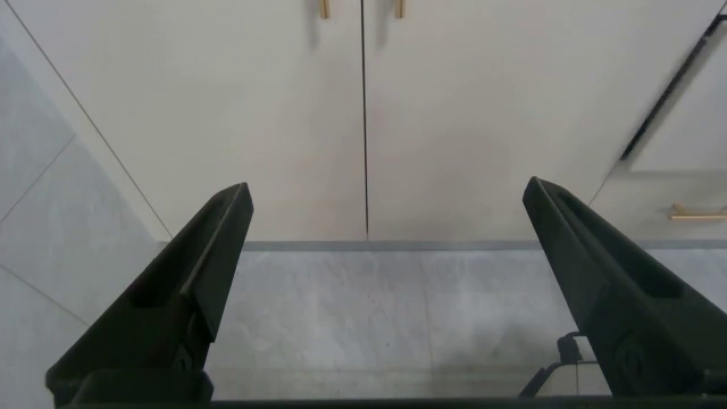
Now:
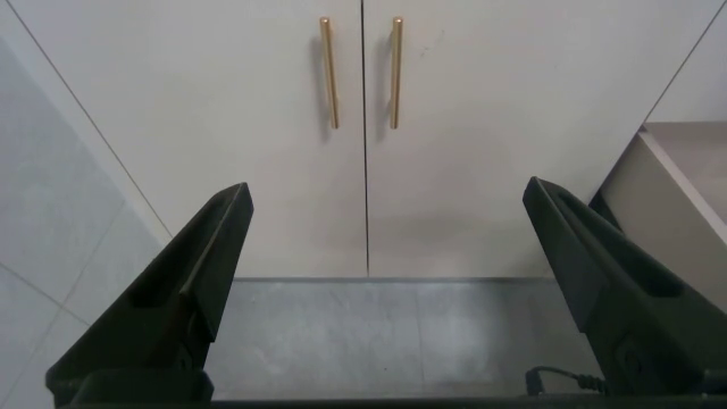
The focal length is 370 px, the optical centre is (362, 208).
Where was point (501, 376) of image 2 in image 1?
[521, 351]
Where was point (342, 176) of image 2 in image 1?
[334, 100]
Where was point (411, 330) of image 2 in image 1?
[417, 301]
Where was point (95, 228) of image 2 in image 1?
[32, 161]
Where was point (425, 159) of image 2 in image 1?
[434, 74]
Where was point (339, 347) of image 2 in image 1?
[334, 320]
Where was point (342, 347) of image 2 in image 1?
[338, 320]
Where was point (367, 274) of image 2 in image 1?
[366, 238]
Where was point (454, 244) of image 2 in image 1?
[466, 196]
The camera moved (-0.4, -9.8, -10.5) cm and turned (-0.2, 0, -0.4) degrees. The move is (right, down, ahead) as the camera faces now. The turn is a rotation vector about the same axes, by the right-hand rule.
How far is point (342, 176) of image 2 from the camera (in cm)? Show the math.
Match in image 1: (334, 100)
Lens distortion: small
With the camera's turn undone = (334, 100) rotated by (0.2, 0, 0.4) degrees = (335, 98)
Disparity in y = 98 - 176 = -78 px
Pixels from centre = 98 - 208 = -110 px
Depth = (focal length × move down - pixels from centre × move ahead) / disparity = (370 × (-9.8) - (-110) × (-10.5)) / (-78) = (-3626 - 1155) / (-78) = -4781 / (-78) = 61.3 cm
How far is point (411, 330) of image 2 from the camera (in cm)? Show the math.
Match in image 1: (417, 301)
Lens distortion: small
With the camera's turn undone = (417, 301) rotated by (0.2, 0, 0.4) degrees = (416, 300)
Disparity in y = 300 - 330 = -30 px
Pixels from centre = 300 - 208 = 92 px
Depth = (focal length × move down - pixels from centre × move ahead) / disparity = (370 × (-9.8) - 92 × (-10.5)) / (-30) = (-3626 - (-966)) / (-30) = -2660 / (-30) = 88.7 cm
